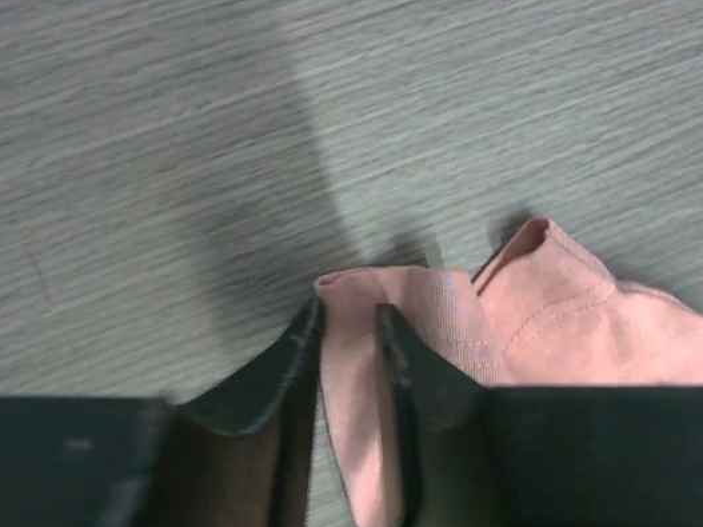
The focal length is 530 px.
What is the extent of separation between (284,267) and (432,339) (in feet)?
0.150

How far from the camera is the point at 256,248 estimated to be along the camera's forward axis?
145 mm

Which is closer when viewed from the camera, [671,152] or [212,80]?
[212,80]

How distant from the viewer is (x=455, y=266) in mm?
159

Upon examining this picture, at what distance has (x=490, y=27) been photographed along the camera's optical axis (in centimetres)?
13.9

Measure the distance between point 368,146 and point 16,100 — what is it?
8.6 centimetres

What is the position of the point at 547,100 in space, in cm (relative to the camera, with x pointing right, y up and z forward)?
(5.7, 4.7, 14.9)

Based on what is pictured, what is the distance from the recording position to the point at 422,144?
145mm

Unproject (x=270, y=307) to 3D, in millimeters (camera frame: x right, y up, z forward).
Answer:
(-23, -13, 151)

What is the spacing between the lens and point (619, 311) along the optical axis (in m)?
0.161

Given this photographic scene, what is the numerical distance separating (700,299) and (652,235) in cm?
3.6

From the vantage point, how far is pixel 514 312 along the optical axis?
0.161 metres

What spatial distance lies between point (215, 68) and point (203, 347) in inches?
2.99

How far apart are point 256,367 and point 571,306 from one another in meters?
0.107

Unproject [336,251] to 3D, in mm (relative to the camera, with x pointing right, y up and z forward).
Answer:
(-4, 4, 150)

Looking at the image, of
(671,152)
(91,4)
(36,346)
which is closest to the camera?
(91,4)

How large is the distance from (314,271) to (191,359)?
4.3 cm

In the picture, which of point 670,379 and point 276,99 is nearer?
point 276,99

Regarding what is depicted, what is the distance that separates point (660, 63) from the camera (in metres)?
0.152

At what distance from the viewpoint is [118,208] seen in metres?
0.134

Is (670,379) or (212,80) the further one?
(670,379)

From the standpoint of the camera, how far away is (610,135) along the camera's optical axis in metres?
0.156

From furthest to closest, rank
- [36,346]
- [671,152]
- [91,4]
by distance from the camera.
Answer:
1. [671,152]
2. [36,346]
3. [91,4]
